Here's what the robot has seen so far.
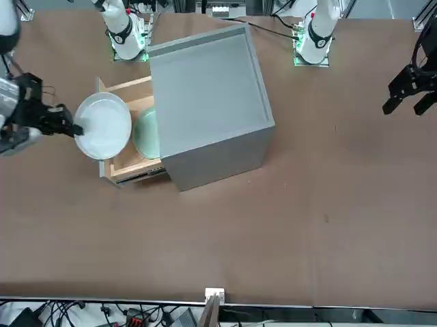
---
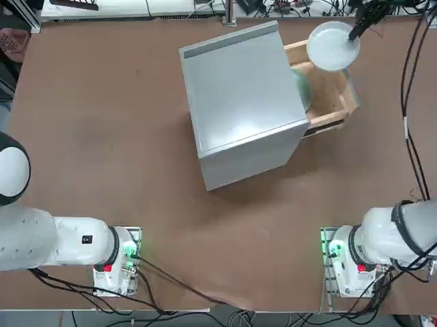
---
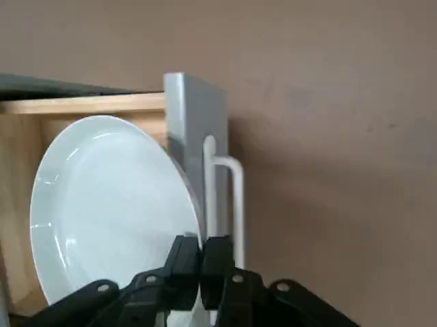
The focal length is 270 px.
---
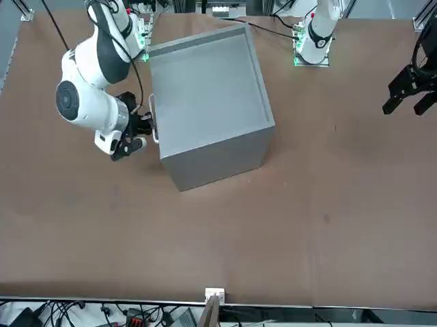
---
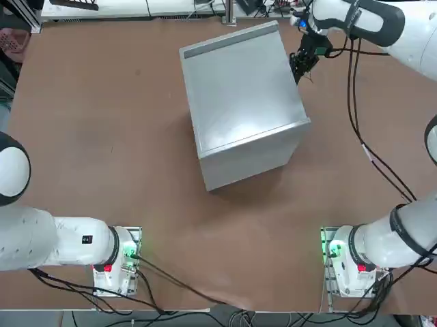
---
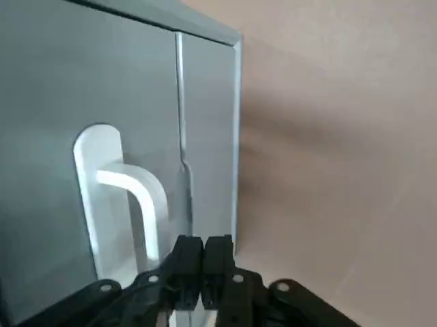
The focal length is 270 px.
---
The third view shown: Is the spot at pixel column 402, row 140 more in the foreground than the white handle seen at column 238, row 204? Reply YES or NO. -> NO
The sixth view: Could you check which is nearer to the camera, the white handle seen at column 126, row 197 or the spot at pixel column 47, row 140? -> The spot at pixel column 47, row 140
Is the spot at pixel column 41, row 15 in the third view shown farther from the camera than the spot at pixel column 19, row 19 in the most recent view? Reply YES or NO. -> YES
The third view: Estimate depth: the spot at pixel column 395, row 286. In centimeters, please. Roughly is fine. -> 48 cm
